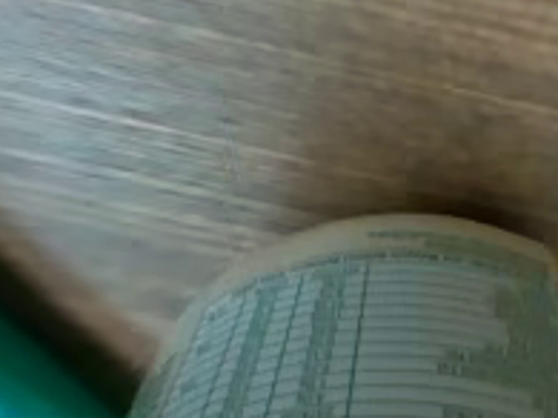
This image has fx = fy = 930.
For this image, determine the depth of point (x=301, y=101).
120mm
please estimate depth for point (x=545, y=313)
89mm
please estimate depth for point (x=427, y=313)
86mm
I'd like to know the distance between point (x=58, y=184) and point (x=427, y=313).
68mm
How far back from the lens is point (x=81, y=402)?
147mm
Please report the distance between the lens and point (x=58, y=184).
135mm
